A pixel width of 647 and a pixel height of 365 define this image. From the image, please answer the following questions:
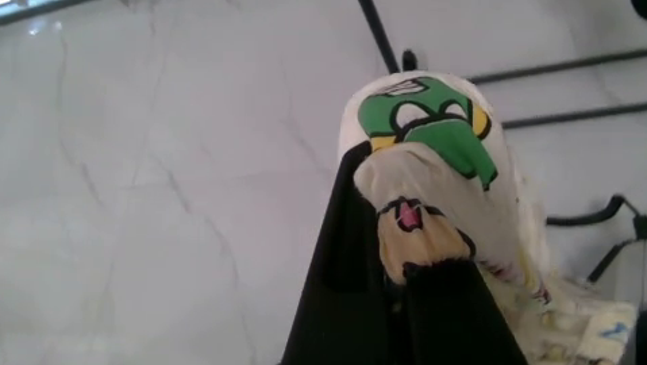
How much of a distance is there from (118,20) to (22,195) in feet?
2.478

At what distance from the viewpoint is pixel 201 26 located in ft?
5.198

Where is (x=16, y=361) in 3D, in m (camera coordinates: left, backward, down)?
(0.911, -1.347, 0.532)

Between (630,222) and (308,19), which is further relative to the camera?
(308,19)

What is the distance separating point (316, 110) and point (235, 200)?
35.0 cm

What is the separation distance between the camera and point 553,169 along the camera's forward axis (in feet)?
3.205

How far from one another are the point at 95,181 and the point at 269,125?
2.121ft

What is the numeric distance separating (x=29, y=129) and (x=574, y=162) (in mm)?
1859

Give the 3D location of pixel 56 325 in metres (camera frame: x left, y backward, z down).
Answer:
(0.795, -1.343, 0.424)

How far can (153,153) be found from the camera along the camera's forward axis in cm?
144.5

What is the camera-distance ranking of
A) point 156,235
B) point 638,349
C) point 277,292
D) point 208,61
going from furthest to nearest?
point 208,61, point 156,235, point 277,292, point 638,349

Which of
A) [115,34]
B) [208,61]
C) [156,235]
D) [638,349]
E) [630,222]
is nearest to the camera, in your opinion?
[638,349]

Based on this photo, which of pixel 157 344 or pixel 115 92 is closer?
pixel 157 344

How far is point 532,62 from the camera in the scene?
1086 millimetres

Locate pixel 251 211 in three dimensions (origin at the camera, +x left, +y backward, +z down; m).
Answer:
(0.197, -1.233, 0.079)

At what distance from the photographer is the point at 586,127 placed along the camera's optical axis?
0.982 m

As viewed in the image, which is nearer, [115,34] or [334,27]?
[334,27]

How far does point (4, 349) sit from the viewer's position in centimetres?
137.8

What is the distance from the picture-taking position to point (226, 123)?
1.384 meters

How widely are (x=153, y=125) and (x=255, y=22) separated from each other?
0.494 metres

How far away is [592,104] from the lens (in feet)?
3.264

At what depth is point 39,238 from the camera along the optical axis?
4.873 ft

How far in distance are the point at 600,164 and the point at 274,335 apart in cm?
85.4
